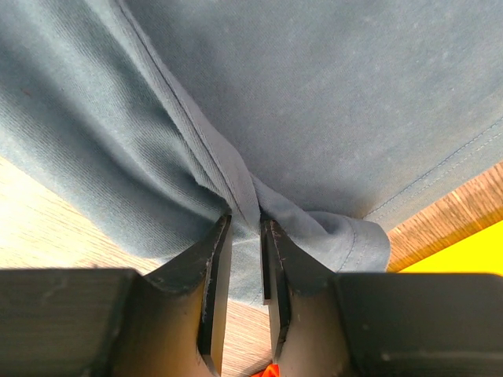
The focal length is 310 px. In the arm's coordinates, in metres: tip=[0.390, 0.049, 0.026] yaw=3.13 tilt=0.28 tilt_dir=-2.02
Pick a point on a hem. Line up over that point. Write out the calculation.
Hem: pixel (244, 192)
Spot straight below the gripper: (246, 221)
Error right in the picture ≈ 0.000 m
Error up in the picture ≈ 0.017 m
Picture right, in the arm's axes = (cos(yaw), sin(yaw)) = (cos(3.13), sin(3.13)) = (-1.000, 0.012)
Picture up, in the arm's axes = (-sin(yaw), cos(yaw)) = (-0.012, -1.000)
Move = error right · picture right + error up · picture up = 0.000 · (-1.000, 0.012) + 0.017 · (-0.012, -1.000) = (0.000, -0.017) m
New position = tip + move = (0.390, 0.049) + (0.000, -0.017) = (0.390, 0.032) m
Length of the move = √(0.000² + (-0.017)²) = 0.017 m
Lined up to begin with (within 0.02 m)? 0.017 < 0.02, so yes
